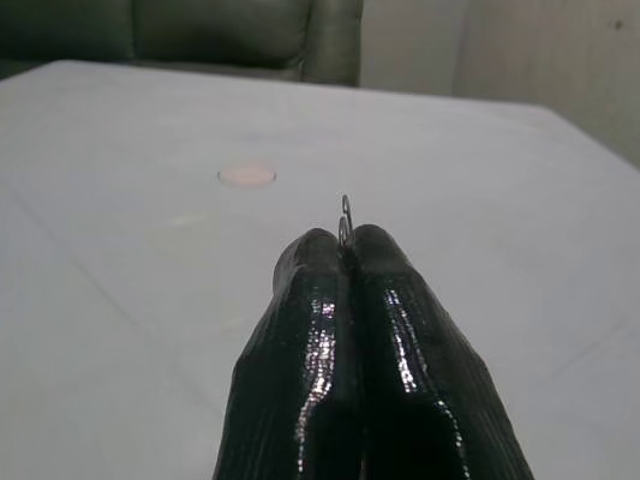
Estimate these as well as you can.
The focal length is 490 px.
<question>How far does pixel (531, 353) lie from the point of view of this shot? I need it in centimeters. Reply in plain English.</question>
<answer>Along the camera's viewing axis, pixel (531, 353) is 24.0 cm out.</answer>
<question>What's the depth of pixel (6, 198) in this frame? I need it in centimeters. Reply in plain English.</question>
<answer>The depth at pixel (6, 198) is 33.7 cm.</answer>
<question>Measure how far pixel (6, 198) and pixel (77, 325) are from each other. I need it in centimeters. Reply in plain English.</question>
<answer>A straight line from pixel (6, 198) to pixel (77, 325) would be 17.0 cm long.</answer>
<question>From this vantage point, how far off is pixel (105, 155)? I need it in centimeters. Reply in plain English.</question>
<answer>From the lens, pixel (105, 155) is about 42.3 cm away.</answer>
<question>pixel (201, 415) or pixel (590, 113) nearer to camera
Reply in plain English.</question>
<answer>Out of pixel (201, 415) and pixel (590, 113), closest to the camera is pixel (201, 415).</answer>
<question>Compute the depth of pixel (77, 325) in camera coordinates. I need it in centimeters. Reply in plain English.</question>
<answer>Pixel (77, 325) is at a depth of 22.7 cm.</answer>
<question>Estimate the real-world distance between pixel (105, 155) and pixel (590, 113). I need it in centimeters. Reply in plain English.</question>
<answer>Taking depth into account, pixel (105, 155) and pixel (590, 113) are 81.8 cm apart.</answer>
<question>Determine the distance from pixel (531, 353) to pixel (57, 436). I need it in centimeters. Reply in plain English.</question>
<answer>The distance of pixel (531, 353) from pixel (57, 436) is about 20.7 cm.</answer>
